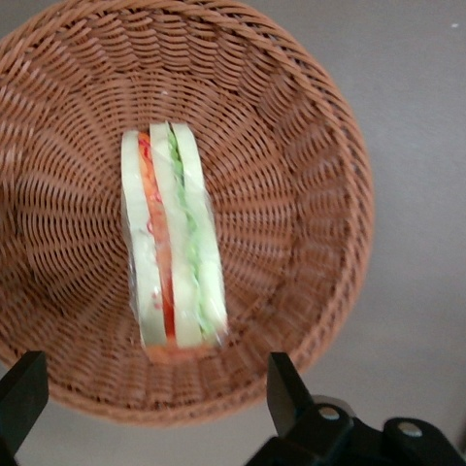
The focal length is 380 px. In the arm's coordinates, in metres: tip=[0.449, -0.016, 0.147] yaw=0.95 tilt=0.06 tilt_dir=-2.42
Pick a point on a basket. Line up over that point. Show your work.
Basket: pixel (26, 179)
Where the gripper would land: (166, 335)
Error right in the image ≈ -0.119 m
Error up in the image ≈ 0.079 m
Image right, in the arm's axes = (cos(yaw), sin(yaw)) = (cos(0.95), sin(0.95)) = (0.582, 0.813)
Image up, in the arm's axes = (-sin(yaw), cos(yaw)) = (-0.813, 0.582)
Move = error right × image right + error up × image up = -0.119 × (0.582, 0.813) + 0.079 × (-0.813, 0.582) = (-0.133, -0.051) m
Goal = tip + move = (0.449, -0.016) + (-0.133, -0.051) = (0.316, -0.067) m
Length of the move = √((-0.133)² + (-0.051)²) = 0.142 m
Lined up before the move (within 0.02 m)? 0.142 ≥ 0.02, so no
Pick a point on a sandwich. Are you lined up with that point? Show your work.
Sandwich: pixel (178, 285)
Where the gripper would land: (166, 335)
Error right in the image ≈ 0.005 m
Error up in the image ≈ 0.023 m
Image right, in the arm's axes = (cos(yaw), sin(yaw)) = (cos(0.95), sin(0.95)) = (0.582, 0.813)
Image up, in the arm's axes = (-sin(yaw), cos(yaw)) = (-0.813, 0.582)
Move = error right × image right + error up × image up = 0.005 × (0.582, 0.813) + 0.023 × (-0.813, 0.582) = (-0.016, 0.017) m
Goal = tip + move = (0.449, -0.016) + (-0.016, 0.017) = (0.433, 0.001) m
Length of the move = √((-0.016)² + 0.017²) = 0.023 m
Lined up (within 0.02 m)? 0.023 ≥ 0.02, so no
